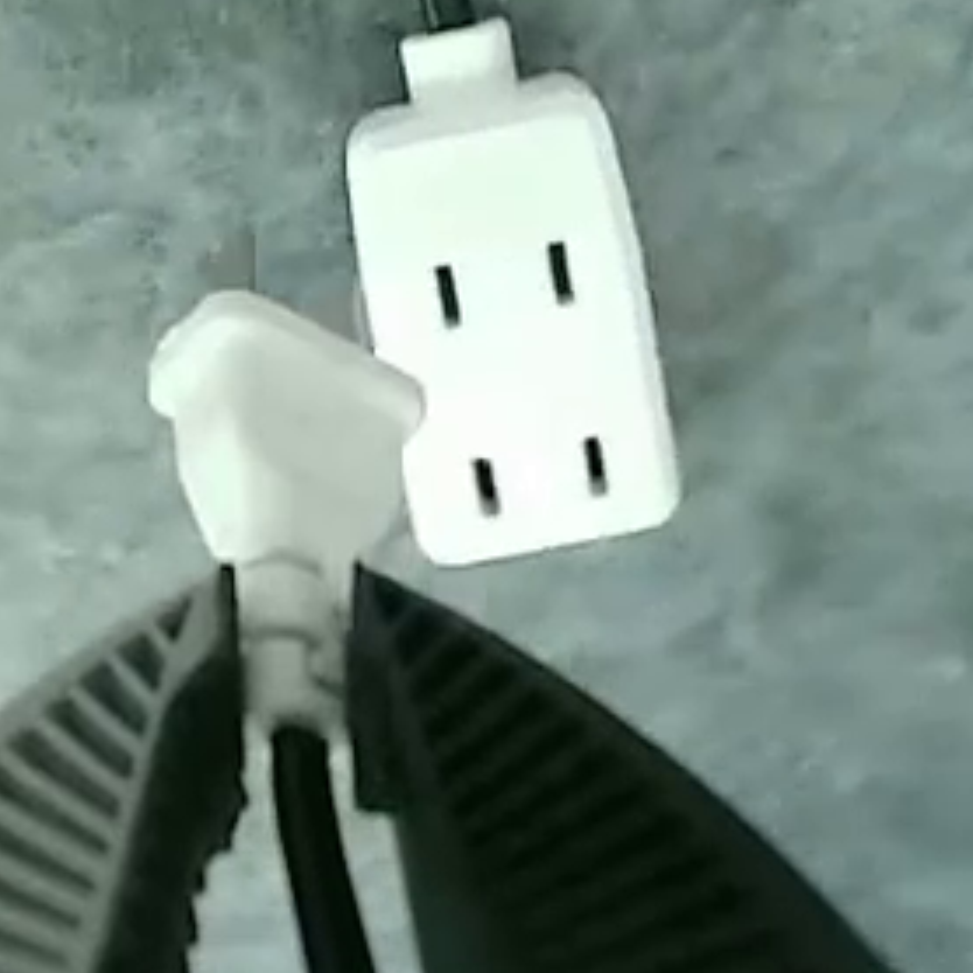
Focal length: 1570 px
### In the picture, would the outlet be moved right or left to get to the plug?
left

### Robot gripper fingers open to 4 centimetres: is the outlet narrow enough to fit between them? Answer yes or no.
yes

